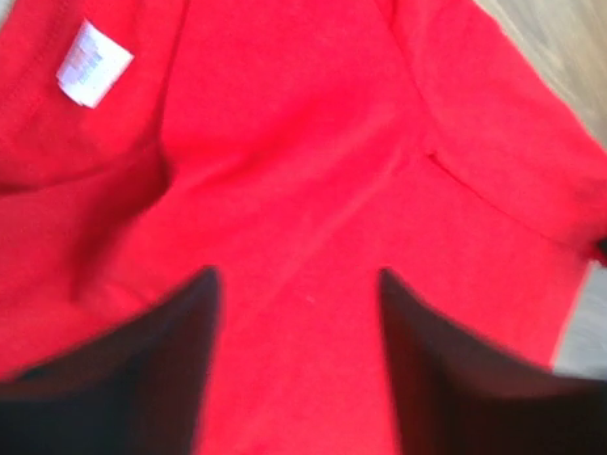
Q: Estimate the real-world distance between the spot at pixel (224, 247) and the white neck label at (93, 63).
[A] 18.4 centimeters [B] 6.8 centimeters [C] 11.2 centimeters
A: C
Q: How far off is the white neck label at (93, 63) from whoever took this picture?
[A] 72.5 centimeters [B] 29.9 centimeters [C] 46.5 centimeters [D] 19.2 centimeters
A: D
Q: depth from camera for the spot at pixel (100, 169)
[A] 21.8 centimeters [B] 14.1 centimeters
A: A
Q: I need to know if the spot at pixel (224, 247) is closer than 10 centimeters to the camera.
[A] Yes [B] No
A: B
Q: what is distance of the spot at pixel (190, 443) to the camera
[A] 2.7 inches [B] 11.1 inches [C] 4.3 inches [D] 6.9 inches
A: C
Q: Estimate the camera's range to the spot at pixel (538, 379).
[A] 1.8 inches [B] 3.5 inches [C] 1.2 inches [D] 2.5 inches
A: D
